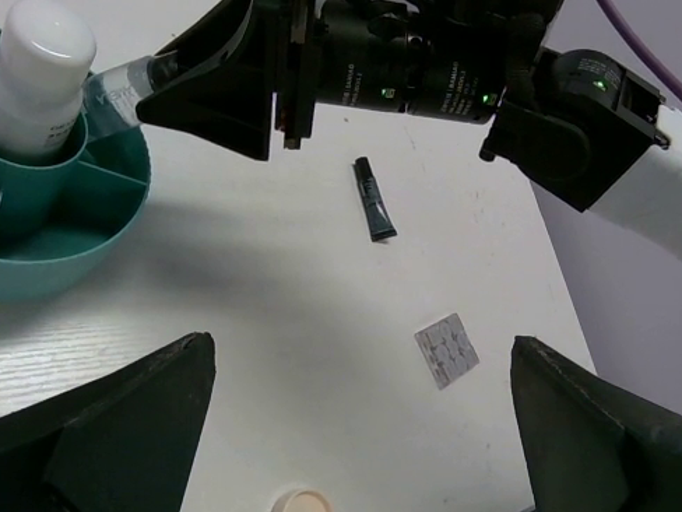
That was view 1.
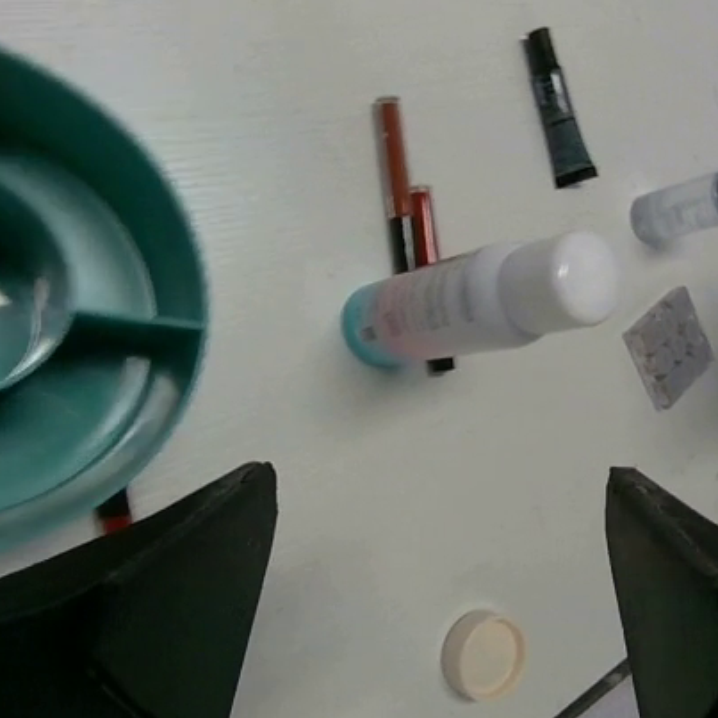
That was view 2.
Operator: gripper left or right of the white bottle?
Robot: Left
